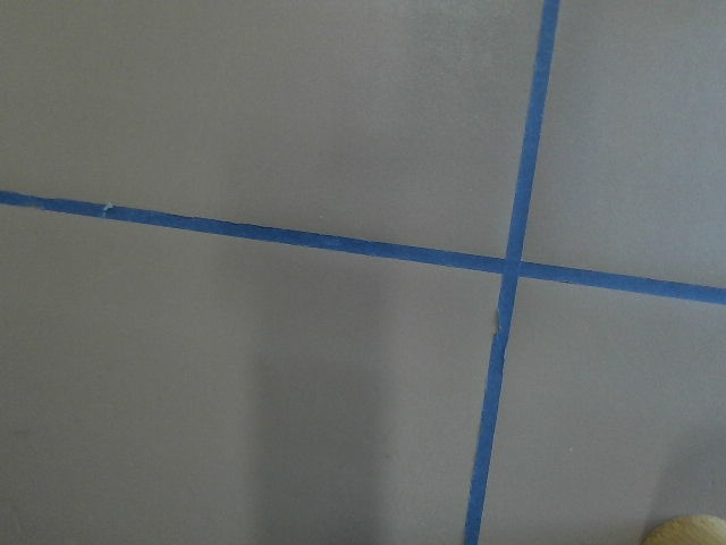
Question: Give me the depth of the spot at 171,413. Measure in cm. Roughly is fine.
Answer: Approx. 37 cm.

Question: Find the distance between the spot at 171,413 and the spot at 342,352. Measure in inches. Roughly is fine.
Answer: Approx. 5 in.

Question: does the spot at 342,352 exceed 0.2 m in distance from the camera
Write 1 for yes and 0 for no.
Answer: 1

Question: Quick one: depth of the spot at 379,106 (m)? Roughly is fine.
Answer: Approx. 0.35 m.

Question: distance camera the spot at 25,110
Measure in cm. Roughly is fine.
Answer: Approx. 38 cm.

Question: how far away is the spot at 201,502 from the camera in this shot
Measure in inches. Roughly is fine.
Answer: Approx. 15 in.

